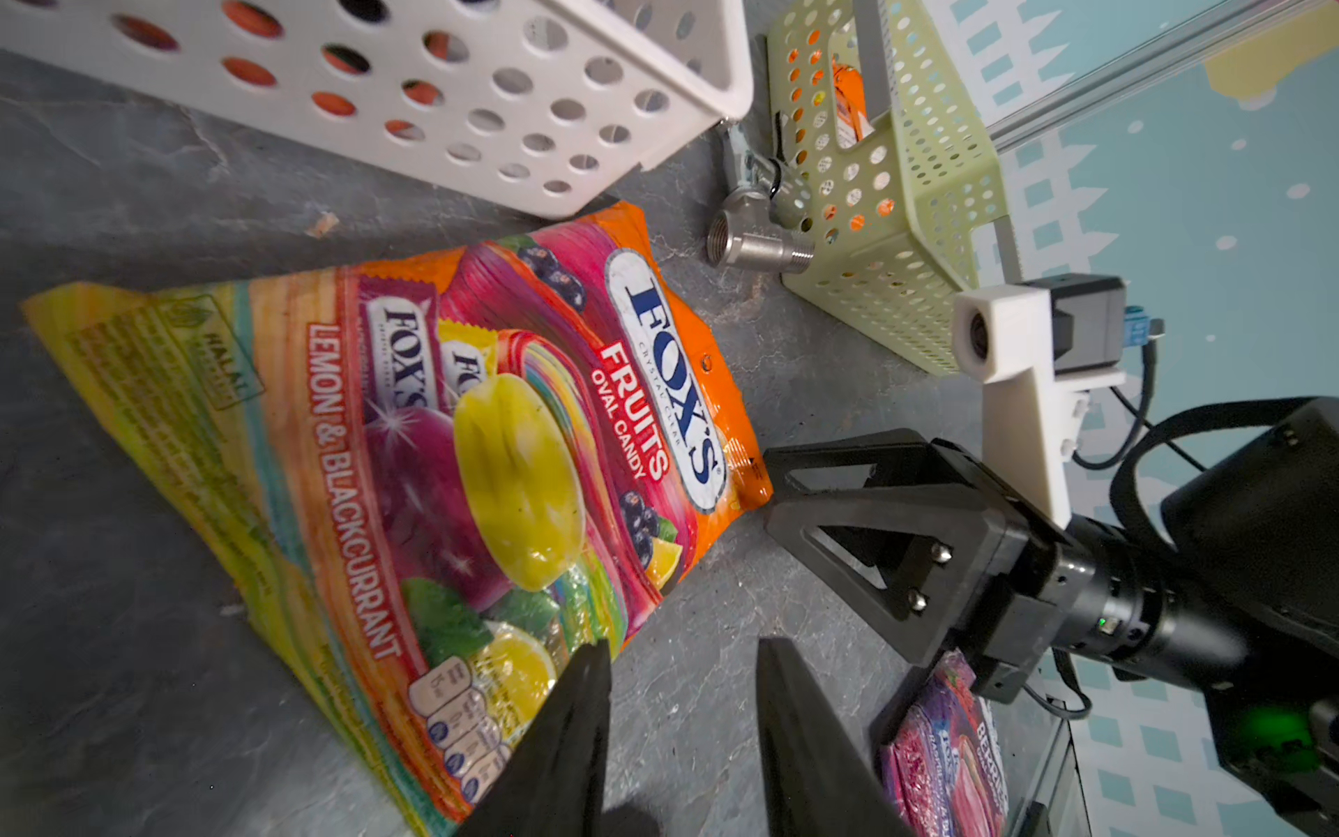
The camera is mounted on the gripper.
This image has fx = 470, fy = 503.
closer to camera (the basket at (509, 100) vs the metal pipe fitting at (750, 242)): basket
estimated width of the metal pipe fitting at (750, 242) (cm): 5
